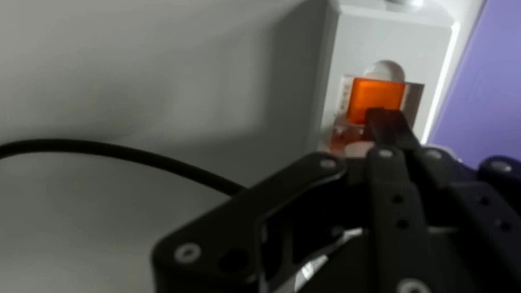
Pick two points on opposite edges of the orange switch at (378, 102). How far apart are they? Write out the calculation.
True size ≈ 2.1 cm
Endpoints: (349, 99), (400, 105)
Apparent size = √((400 − 349)² + (105 − 99)²) = 51 px
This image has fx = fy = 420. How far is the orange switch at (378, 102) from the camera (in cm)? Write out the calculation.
Distance = focal length × true size / apparent size = 420 × 2.1 / 51 = 17.3 cm
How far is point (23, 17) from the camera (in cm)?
19.4
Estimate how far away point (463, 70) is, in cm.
20.3
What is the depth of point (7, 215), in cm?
24.3
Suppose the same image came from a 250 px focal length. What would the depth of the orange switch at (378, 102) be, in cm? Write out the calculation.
Distance = focal length × true size / apparent size = 250 × 2.1 / 51 = 10.3 cm
